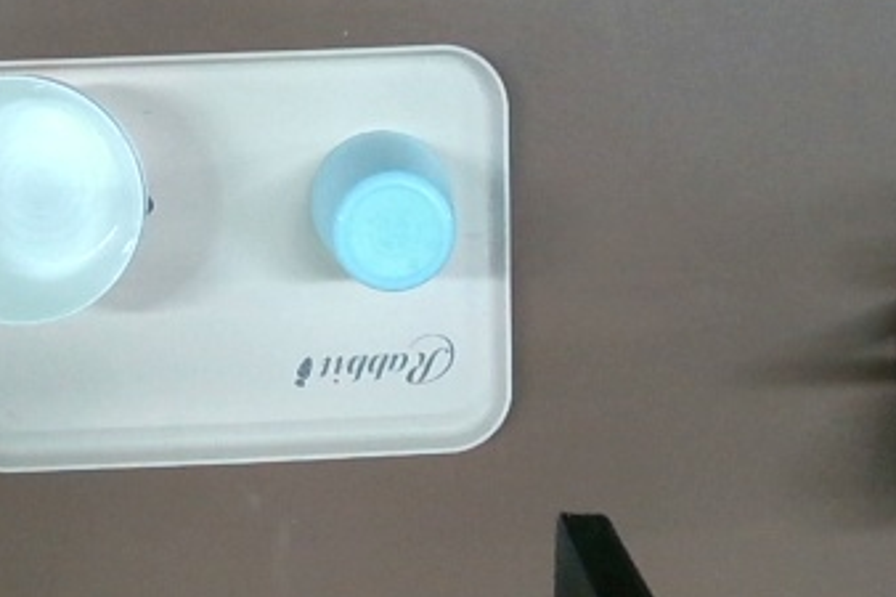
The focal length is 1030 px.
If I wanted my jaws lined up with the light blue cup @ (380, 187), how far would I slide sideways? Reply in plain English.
Relative to the jaws, the side-to-side position of the light blue cup @ (380, 187) is 3.5 cm to the right.
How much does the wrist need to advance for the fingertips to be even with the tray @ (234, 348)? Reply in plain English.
The remaining forward travel before the fingers are even with the tray @ (234, 348) is 38.5 cm.
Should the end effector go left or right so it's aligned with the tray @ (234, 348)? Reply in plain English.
The tray @ (234, 348) lies to the gripper's left.
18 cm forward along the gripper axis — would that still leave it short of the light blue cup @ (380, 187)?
Yes.
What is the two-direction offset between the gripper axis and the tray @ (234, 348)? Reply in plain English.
Aligning the claw with the tray @ (234, 348) in gripper coordinates takes 3.7 cm to the left and 8.1 cm down.
